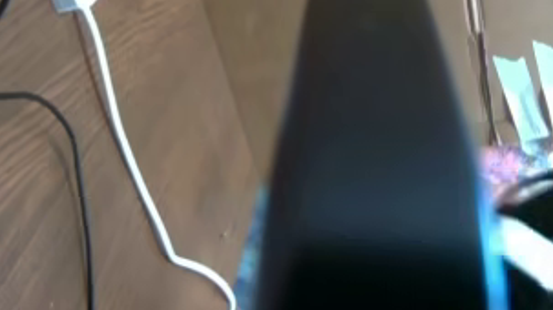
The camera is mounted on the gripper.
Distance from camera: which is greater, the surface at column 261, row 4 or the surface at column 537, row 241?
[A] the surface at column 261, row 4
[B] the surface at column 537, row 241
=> A
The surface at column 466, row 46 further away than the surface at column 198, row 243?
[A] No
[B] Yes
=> B
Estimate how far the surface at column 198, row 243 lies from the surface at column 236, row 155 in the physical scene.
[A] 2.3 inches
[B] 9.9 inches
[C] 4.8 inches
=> B
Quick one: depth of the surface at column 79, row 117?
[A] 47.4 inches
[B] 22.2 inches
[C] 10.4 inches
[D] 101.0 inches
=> B
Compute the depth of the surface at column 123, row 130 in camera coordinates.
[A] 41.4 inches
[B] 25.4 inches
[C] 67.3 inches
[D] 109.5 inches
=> B
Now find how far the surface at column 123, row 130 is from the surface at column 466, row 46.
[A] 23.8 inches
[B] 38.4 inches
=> A
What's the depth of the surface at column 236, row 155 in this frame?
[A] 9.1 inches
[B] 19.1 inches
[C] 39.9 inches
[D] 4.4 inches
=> C
